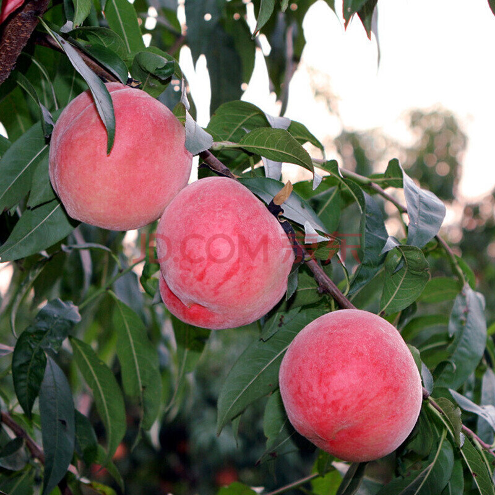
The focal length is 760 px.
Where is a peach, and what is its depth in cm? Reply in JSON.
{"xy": [351, 385], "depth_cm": 36.4}
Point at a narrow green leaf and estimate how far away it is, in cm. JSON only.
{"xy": [138, 362], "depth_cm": 53.5}
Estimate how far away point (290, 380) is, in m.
0.382
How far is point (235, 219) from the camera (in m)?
0.366
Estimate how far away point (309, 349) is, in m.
0.378
